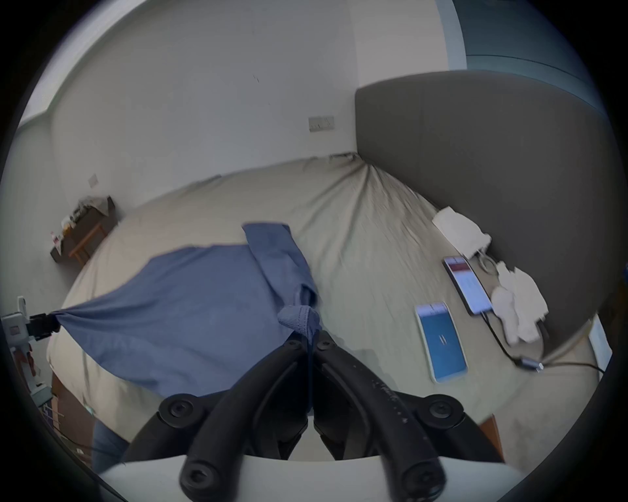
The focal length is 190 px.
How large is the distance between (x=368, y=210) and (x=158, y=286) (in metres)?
0.678

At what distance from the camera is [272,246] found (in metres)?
0.439

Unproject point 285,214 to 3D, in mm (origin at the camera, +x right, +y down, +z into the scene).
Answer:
(-98, -128, 625)

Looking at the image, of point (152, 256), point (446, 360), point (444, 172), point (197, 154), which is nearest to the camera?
point (446, 360)

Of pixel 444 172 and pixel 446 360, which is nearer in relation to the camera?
pixel 446 360

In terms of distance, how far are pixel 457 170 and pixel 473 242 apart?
22.3 cm

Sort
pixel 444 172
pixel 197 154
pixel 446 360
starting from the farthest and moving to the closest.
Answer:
pixel 197 154 > pixel 444 172 > pixel 446 360

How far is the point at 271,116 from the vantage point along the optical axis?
3.285 ft

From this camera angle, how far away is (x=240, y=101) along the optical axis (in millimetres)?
891

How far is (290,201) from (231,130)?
0.844m

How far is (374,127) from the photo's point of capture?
2.761ft

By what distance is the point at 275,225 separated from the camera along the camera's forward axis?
1.696ft

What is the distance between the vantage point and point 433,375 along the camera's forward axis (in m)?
0.212

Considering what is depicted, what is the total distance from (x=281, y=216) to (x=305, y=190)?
0.722 ft

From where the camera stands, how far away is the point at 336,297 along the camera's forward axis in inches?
13.94

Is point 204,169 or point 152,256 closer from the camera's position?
point 152,256

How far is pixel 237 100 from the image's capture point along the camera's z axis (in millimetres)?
883

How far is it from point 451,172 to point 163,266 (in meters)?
0.934

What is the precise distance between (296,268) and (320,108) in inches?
46.91

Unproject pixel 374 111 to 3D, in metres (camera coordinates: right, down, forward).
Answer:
(0.323, -0.755, 0.781)

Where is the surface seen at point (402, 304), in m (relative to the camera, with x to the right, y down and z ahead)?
(0.171, 0.102, 0.325)

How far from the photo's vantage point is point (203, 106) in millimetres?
844
